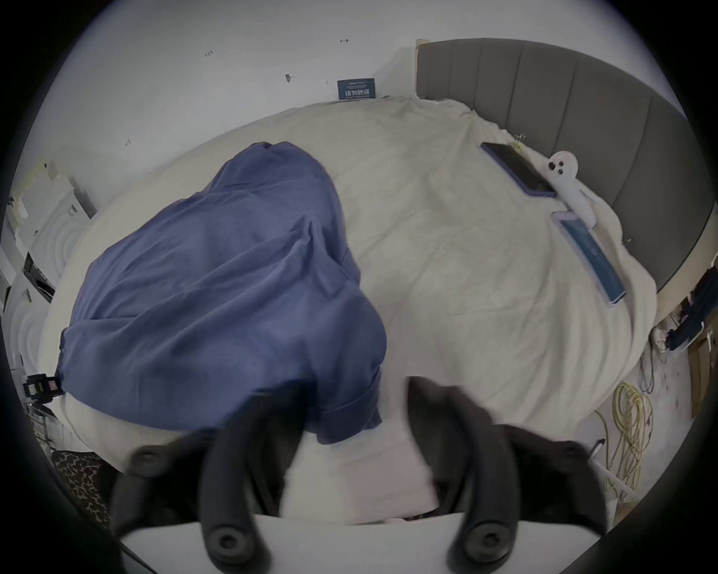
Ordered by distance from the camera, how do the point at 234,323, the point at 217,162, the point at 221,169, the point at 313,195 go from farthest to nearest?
the point at 217,162 → the point at 221,169 → the point at 313,195 → the point at 234,323

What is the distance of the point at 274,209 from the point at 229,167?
162 millimetres

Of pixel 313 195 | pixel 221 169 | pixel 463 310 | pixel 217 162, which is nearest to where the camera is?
pixel 463 310

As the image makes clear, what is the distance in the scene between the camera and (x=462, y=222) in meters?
0.20

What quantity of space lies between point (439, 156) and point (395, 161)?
0.08 metres

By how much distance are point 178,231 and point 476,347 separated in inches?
14.99

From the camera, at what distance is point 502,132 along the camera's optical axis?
0.32m

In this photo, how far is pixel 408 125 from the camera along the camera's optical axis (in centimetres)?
36.6

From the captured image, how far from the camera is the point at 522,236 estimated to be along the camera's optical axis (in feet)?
0.62

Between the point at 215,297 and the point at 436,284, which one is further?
the point at 215,297

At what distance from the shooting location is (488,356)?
13.3cm

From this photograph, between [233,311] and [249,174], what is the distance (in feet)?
0.69

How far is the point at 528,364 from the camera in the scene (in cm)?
12.5

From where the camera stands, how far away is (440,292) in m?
0.16

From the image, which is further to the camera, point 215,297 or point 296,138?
point 296,138

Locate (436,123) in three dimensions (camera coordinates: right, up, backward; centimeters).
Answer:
(18.1, 38.3, -37.7)

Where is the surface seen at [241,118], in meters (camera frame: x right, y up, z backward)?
(-0.568, 0.814, -0.699)

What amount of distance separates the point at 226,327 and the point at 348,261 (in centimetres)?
13.9

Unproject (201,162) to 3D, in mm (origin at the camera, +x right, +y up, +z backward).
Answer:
(-429, 340, -407)

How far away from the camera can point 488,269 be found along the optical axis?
170mm

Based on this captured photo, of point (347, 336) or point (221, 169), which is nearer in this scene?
point (347, 336)

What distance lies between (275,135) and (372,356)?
551 millimetres

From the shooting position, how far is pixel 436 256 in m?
0.18
